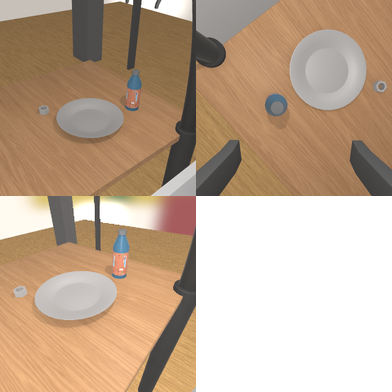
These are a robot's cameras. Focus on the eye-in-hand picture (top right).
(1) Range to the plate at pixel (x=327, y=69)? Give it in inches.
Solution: Estimated at 23.3 in.
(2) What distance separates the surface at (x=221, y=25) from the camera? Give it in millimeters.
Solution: Its depth is about 941 mm.
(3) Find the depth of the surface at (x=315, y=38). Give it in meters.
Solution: Roughly 0.563 m.
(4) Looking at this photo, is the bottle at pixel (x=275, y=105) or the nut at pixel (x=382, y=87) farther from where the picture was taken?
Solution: The nut is more distant.
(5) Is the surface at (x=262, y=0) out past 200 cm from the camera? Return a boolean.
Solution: False
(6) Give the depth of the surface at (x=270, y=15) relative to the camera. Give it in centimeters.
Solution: It's about 55.7 cm away.
